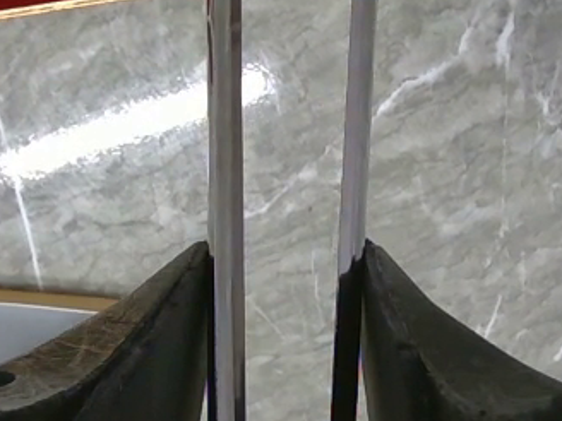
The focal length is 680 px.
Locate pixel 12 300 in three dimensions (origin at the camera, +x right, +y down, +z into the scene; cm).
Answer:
(-13.7, 4.6, 35.2)

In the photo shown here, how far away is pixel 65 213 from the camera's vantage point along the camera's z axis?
1.072 feet

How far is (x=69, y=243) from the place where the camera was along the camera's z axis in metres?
0.337

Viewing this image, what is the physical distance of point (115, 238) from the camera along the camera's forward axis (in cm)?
33.3

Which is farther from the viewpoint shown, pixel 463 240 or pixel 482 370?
pixel 463 240

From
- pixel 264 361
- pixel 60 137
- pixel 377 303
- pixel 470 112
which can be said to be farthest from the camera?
pixel 264 361

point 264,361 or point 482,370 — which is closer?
point 482,370

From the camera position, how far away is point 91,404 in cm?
7.1

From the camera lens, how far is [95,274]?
347 millimetres

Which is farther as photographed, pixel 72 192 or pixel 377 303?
pixel 72 192

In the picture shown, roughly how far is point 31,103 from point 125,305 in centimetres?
21.2

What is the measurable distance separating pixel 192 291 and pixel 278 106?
0.572 feet

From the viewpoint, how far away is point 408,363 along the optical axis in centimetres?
8.3

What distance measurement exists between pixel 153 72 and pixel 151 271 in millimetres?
108

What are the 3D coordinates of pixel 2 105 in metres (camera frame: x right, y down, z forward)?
(-0.121, -0.046, 0.295)

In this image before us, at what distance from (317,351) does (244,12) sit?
18.9 centimetres

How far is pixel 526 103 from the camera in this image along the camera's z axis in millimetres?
277

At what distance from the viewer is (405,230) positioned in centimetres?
31.8

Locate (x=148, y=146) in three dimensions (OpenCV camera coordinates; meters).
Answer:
(-0.059, -0.029, 0.302)

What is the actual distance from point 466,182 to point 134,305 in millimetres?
221

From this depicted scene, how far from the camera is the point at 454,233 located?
31.7cm

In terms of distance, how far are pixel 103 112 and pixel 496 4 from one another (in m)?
0.169

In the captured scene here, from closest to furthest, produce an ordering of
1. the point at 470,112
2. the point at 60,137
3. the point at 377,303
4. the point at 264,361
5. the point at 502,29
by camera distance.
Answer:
the point at 377,303 < the point at 502,29 < the point at 470,112 < the point at 60,137 < the point at 264,361
